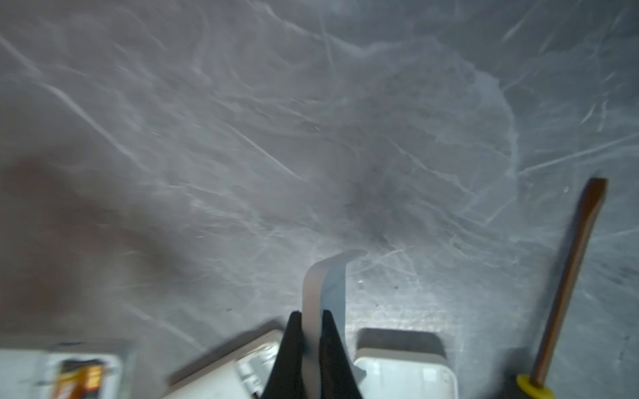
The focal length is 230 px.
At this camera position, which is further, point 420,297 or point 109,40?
point 109,40

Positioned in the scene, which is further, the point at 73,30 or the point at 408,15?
the point at 73,30

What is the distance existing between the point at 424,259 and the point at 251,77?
0.150 m

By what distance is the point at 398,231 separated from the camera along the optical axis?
0.441ft

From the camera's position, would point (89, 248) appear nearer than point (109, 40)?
No

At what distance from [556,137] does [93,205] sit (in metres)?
0.325

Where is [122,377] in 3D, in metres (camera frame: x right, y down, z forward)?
(-0.180, 0.153, 0.204)

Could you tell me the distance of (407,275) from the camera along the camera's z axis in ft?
0.446

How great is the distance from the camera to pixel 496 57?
0.115 meters

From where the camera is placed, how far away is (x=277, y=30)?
138 millimetres

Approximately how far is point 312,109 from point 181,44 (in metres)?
0.109

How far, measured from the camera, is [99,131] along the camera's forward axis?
0.595 feet

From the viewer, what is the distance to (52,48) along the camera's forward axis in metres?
0.185

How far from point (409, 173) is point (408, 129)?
2.3 centimetres

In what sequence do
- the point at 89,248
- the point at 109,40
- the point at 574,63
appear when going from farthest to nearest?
the point at 89,248
the point at 109,40
the point at 574,63

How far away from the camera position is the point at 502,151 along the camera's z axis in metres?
0.118

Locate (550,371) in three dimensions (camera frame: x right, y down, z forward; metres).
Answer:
(0.120, 0.084, 0.125)

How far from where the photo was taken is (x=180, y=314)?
18.0 centimetres

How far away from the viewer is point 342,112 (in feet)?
0.441

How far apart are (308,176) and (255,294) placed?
3.47 inches

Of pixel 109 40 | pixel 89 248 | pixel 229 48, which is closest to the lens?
pixel 229 48

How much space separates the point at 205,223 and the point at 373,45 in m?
0.155

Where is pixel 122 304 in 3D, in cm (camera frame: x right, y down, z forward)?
(-17.3, 8.6, 19.5)
